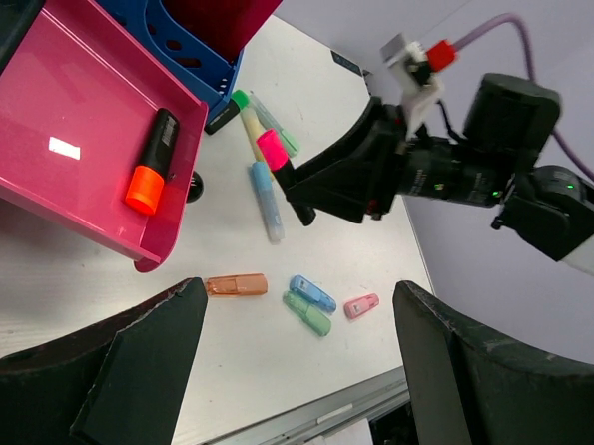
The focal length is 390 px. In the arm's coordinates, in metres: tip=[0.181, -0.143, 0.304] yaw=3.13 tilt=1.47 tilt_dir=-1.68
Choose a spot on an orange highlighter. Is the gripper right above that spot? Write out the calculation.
Orange highlighter: pixel (145, 187)
Going straight down, the gripper lands at: (62, 389)
Error right in the image ≈ -0.018 m (measured in the arm's xy plane; from this camera angle, the point appears right of the landing spot)
Error up in the image ≈ 0.135 m
Image right, in the arm's axes = (cos(yaw), sin(yaw)) = (cos(3.13), sin(3.13)) = (-1.000, 0.012)
Image up, in the arm's axes = (-sin(yaw), cos(yaw)) = (-0.012, -1.000)
Move = error right × image right + error up × image up = -0.018 × (-1.000, 0.012) + 0.135 × (-0.012, -1.000) = (0.016, -0.135) m
New position = tip + move = (0.181, -0.143) + (0.016, -0.135) = (0.197, -0.278) m
Length of the move = √(0.016² + (-0.135)²) = 0.136 m
Lined up (within 0.02 m)? 0.136 ≥ 0.02, so no
